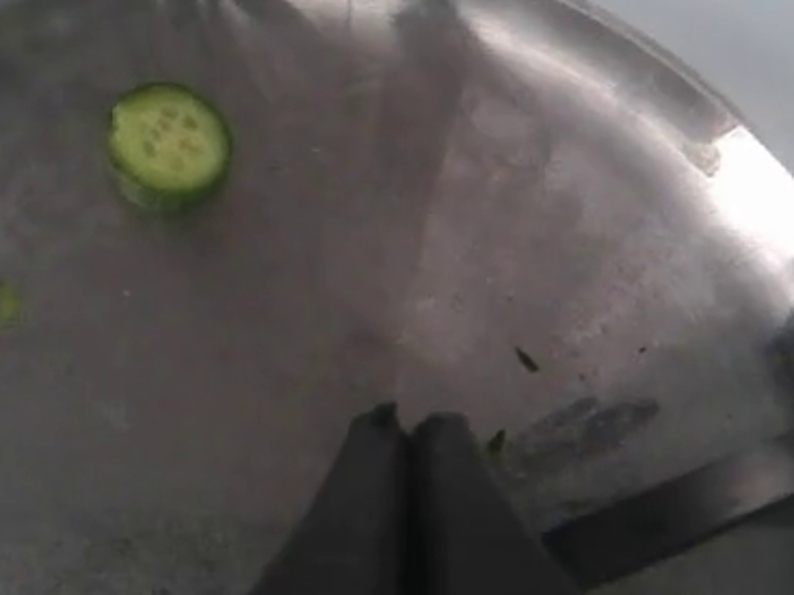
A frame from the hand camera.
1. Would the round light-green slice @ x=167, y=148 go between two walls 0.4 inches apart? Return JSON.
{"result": false}
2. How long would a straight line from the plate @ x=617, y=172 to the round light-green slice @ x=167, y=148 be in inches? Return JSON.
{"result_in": 4.3}
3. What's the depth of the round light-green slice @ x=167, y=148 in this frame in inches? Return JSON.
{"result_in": 8.8}
